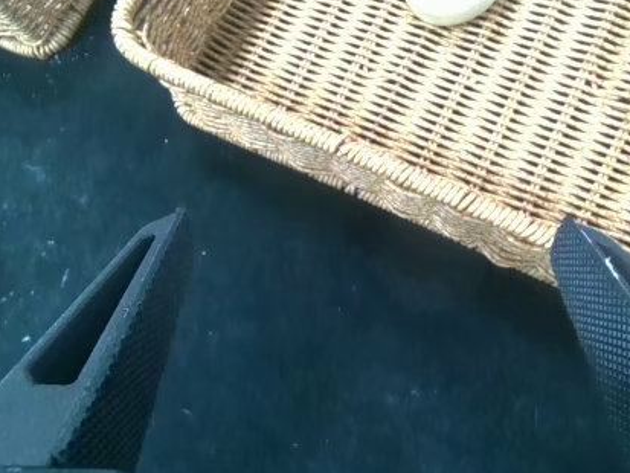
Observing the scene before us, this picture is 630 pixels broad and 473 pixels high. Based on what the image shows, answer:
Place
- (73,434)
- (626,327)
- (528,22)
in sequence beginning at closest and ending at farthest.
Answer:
1. (73,434)
2. (626,327)
3. (528,22)

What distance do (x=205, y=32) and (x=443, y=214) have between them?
0.18 m

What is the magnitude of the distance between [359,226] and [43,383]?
201 millimetres

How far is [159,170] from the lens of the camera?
11.73 inches

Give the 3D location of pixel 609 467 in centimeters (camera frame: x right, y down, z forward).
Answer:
(13.4, 10.5, 21.4)

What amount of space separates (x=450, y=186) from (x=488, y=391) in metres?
0.11

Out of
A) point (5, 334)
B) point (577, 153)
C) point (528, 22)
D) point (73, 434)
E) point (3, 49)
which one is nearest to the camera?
point (73, 434)

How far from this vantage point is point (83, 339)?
86 mm

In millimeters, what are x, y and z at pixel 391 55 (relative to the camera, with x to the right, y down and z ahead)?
(43, -102, 282)

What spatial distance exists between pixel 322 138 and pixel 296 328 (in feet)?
0.34

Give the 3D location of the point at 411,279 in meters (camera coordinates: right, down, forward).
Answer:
(0.050, 0.023, 0.253)

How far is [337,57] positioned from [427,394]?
0.19 metres

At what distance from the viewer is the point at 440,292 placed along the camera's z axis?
0.25 meters

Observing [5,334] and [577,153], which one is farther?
[5,334]

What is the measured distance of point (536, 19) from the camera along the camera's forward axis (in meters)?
0.27

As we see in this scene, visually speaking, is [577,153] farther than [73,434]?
Yes

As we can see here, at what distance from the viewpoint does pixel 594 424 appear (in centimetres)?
22.0

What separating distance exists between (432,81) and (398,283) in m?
0.11

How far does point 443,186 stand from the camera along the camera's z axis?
195mm

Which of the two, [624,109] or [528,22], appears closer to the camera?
[624,109]

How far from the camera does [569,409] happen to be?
0.22m

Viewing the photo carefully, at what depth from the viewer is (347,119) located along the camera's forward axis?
0.28 metres

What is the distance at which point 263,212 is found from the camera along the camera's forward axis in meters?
0.28
